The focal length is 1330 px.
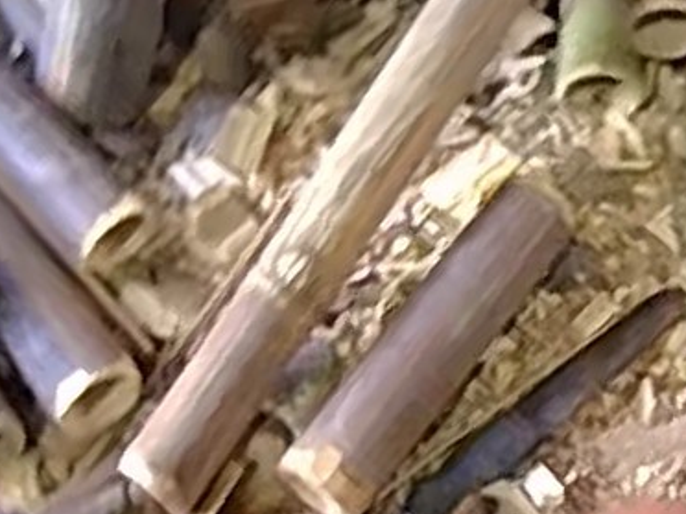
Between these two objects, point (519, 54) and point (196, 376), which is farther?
point (519, 54)

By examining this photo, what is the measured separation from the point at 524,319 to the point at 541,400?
5.7 cm

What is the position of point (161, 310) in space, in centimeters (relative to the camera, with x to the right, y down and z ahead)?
(-12.0, 3.5, 87.7)

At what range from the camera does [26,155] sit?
0.881 metres

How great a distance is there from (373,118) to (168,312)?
18.7 centimetres

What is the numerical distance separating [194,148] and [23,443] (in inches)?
9.86

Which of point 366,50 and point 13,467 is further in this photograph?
point 366,50

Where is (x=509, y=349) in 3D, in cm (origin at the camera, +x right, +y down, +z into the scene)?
(10.9, 6.0, 86.9)

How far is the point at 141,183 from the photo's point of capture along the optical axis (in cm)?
92.4

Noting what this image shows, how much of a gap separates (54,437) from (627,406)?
1.209ft

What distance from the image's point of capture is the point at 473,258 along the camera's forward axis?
84.6 centimetres

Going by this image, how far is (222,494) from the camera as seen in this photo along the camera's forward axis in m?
0.796

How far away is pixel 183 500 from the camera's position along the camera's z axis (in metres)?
0.787

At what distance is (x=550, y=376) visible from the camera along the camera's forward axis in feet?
2.850

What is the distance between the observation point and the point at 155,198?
920mm

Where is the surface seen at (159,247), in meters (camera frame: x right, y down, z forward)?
(-0.123, -0.006, 0.888)

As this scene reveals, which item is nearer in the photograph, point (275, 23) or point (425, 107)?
point (425, 107)

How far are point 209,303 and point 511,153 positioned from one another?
24.8 centimetres

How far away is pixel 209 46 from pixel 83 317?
0.246m

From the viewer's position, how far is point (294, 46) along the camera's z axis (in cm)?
97.0

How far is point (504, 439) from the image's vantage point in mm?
839
